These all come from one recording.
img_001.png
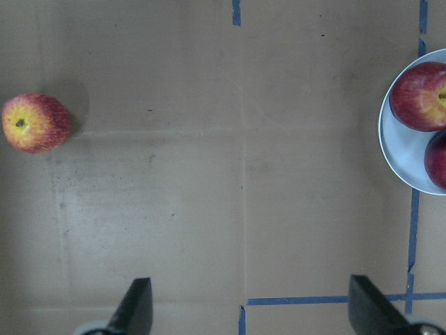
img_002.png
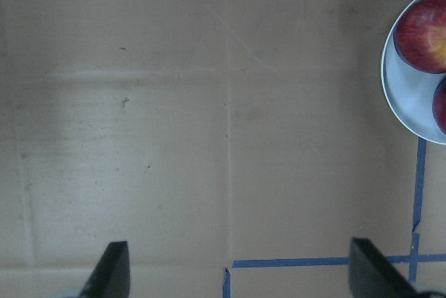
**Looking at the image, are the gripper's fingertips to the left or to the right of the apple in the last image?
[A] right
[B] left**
B

